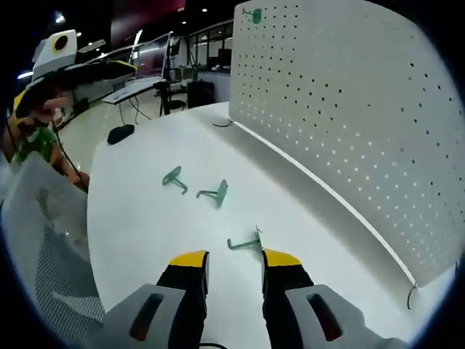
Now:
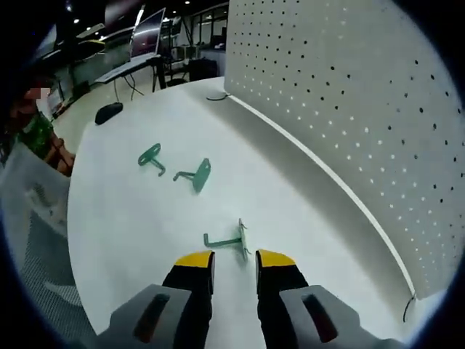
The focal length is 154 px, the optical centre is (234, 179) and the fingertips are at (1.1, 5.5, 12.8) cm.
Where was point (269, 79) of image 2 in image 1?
[270, 107]
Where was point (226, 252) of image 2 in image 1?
[246, 253]
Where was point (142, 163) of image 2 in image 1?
[165, 183]
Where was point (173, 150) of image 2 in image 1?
[192, 172]
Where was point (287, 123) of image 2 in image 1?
[287, 148]
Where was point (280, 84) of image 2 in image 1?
[280, 113]
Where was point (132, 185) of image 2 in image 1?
[158, 202]
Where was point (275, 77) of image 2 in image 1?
[276, 106]
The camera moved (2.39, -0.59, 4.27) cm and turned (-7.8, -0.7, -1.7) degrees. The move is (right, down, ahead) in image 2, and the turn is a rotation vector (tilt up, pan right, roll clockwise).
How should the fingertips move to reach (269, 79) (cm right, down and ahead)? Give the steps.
Match in image 1: (270, 107)
Lens distortion: too large to triangulate
Depth ≈ 23.4 cm
Right of the camera ≈ 6.3 cm
Down from the camera ≈ -18.5 cm
Offset = (right, down, depth) - fingertips = (6.3, -18.5, 23.4) - (1.1, 5.5, 12.8) = (5.2, -24.0, 10.6) cm
Between the fingers? no
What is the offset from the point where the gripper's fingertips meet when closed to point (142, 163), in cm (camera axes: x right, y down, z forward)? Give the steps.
Match in image 1: (165, 183)
Lens distortion: too large to triangulate
Depth ≈ 20.0 cm
Right of the camera ≈ -13.8 cm
Down from the camera ≈ -2.4 cm
Offset = (right, down, depth) - fingertips = (-13.8, -2.4, 20.0) - (1.1, 5.5, 12.8) = (-14.9, -7.9, 7.2) cm
Between the fingers? no
